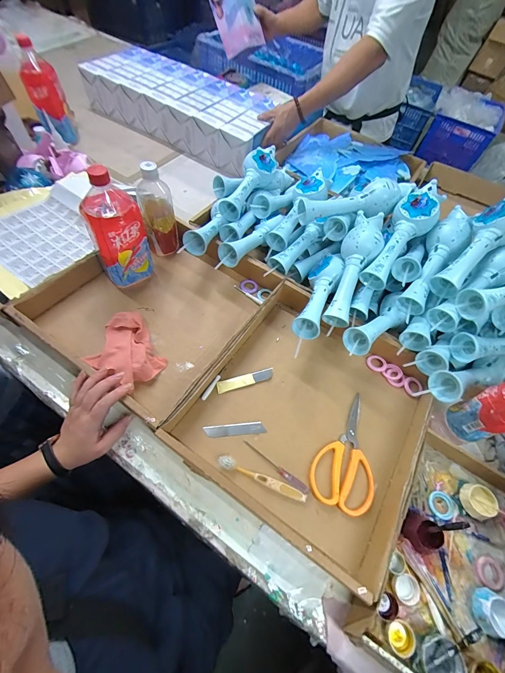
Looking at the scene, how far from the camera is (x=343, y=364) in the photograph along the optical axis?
56.2 centimetres

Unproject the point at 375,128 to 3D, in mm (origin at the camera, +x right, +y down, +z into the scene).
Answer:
(446, -755, 1040)

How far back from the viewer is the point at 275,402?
0.502m

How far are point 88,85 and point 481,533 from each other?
53.74 inches

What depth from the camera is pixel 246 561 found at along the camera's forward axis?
391mm

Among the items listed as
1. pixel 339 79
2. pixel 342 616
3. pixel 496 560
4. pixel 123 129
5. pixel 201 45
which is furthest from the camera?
pixel 201 45

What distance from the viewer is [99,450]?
0.416 metres

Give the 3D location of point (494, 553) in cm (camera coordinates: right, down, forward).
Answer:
(35.3, 31.7, 42.0)

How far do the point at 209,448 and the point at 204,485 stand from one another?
52 mm

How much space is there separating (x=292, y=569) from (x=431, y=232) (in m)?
0.621

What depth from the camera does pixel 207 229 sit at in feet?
1.958

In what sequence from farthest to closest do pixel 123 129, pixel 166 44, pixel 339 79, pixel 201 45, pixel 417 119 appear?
1. pixel 166 44
2. pixel 417 119
3. pixel 201 45
4. pixel 123 129
5. pixel 339 79

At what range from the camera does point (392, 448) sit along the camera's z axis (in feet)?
1.580

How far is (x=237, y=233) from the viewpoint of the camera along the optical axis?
24.27 inches

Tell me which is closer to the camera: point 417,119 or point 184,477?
point 184,477

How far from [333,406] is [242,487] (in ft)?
0.677

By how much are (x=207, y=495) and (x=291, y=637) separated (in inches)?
33.03

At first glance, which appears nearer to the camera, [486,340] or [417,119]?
[486,340]

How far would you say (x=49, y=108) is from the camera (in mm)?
734

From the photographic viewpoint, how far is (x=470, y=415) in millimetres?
433

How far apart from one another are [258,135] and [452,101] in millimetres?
1700

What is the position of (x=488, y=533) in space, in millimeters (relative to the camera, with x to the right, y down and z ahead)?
(353, 295, 430)

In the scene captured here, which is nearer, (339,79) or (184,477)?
(184,477)
